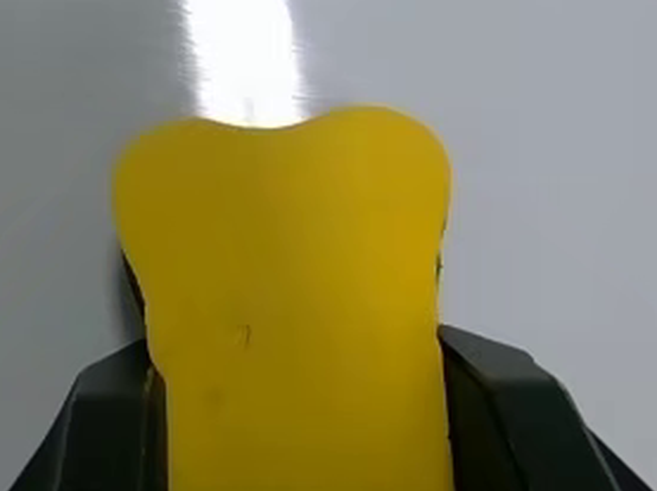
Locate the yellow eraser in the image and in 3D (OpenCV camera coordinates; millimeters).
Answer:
(292,432), at (-3, 17, 83)

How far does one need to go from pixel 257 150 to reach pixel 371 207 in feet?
0.043

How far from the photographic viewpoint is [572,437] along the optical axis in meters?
0.077

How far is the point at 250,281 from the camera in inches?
3.50

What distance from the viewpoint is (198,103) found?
0.126m

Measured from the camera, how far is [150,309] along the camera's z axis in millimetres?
87

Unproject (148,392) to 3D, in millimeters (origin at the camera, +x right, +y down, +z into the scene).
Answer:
(-16, 13, 82)

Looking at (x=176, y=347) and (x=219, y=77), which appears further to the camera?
(x=219, y=77)

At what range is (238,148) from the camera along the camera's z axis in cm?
9.7

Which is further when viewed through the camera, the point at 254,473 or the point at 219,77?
the point at 219,77

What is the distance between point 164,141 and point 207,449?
33 millimetres

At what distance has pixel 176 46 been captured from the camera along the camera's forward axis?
12.8 centimetres

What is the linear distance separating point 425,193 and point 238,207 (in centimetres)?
2.0

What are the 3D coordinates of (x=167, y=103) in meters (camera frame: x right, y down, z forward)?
(-0.022, -0.019, 0.125)

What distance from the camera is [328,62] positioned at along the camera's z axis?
5.23 inches

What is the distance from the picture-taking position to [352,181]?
9.7 cm
